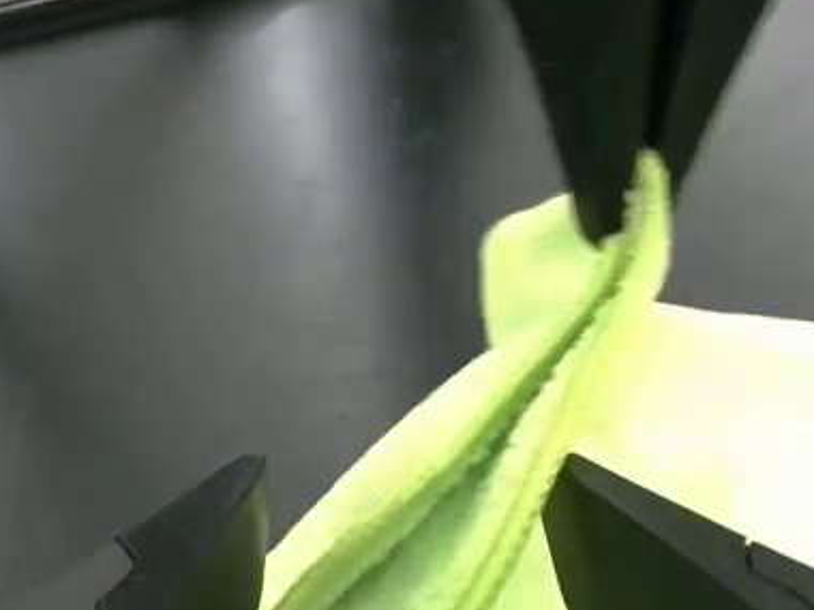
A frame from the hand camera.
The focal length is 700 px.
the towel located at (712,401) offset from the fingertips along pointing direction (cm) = 6.9
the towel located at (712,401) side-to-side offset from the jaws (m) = 0.087 to the right
